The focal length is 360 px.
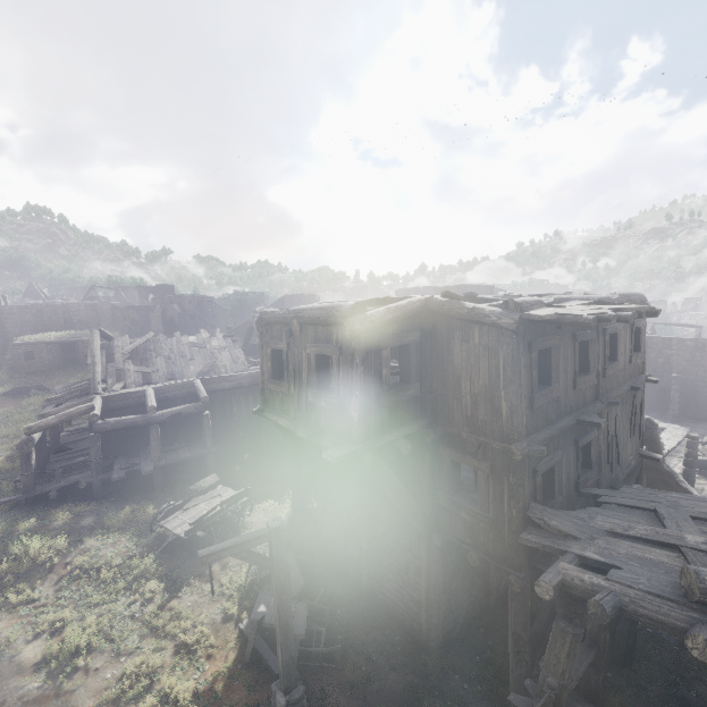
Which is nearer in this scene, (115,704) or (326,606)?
(115,704)

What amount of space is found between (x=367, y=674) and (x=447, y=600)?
2.67m

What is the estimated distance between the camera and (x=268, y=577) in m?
11.3

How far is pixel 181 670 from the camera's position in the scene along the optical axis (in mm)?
8732

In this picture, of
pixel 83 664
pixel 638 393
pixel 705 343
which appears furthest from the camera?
pixel 705 343

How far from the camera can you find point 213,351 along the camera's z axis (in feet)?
73.0

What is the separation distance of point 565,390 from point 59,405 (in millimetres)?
22153

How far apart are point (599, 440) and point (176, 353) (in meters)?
20.9

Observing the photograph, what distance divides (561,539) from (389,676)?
5736 millimetres

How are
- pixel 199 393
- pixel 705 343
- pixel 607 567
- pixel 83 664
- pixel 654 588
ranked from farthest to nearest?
pixel 705 343
pixel 199 393
pixel 83 664
pixel 607 567
pixel 654 588

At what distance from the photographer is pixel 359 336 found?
7.61 metres

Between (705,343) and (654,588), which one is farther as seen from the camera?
(705,343)

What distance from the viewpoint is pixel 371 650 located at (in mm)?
9510

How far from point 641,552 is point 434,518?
4.29m

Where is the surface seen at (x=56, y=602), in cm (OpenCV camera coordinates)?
(-866, 726, 1054)

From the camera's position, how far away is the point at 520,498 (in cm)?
750

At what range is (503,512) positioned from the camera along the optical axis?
7.81 m

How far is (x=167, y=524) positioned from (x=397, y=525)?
8539 mm

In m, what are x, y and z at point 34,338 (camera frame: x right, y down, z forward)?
(-29.64, -1.32, 33.96)

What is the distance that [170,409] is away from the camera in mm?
17233

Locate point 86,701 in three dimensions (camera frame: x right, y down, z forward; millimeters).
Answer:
(-5893, 7716, 7967)

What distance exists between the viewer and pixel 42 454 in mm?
16832

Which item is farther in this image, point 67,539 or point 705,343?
point 705,343
